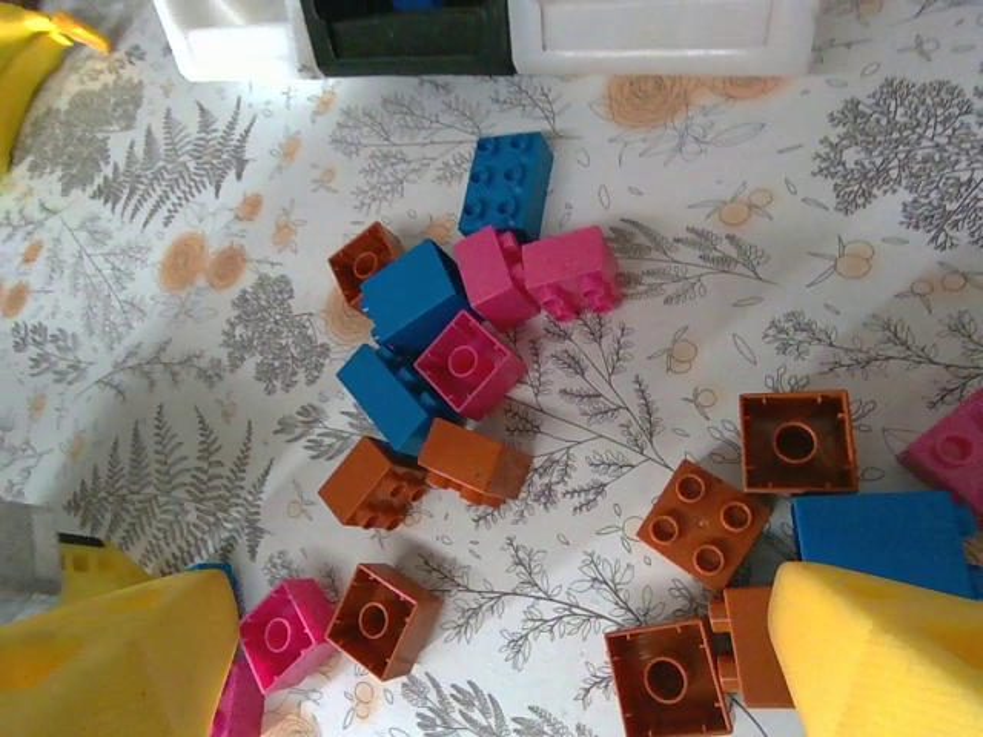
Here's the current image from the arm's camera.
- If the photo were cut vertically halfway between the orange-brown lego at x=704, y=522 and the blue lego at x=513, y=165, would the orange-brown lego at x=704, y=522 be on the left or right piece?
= right
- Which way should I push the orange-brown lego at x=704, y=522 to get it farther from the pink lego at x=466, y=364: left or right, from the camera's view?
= right
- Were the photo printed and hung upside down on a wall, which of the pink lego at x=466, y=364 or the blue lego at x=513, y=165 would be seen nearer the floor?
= the blue lego
